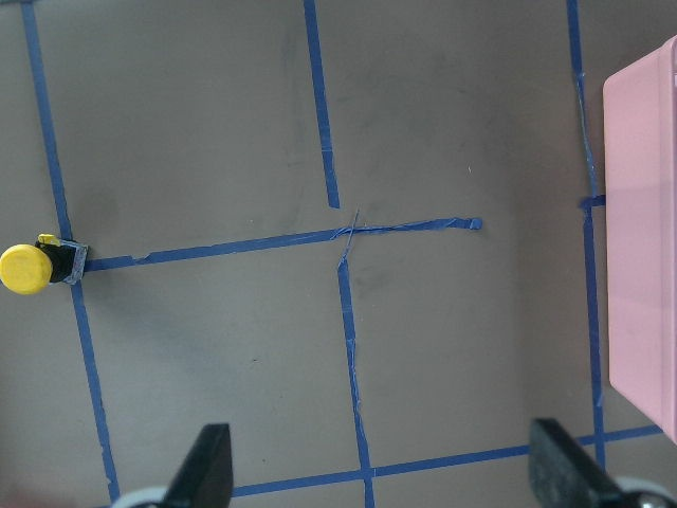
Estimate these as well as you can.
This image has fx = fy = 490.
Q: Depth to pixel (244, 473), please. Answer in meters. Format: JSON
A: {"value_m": 0.469}
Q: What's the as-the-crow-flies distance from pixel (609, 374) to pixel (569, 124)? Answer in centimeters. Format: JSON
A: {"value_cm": 24.2}
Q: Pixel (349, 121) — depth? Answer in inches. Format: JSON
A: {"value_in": 17.4}
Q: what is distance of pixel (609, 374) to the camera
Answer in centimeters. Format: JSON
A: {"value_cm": 47.5}
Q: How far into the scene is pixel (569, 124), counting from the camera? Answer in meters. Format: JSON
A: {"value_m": 0.450}
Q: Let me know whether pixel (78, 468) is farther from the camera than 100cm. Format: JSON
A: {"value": false}
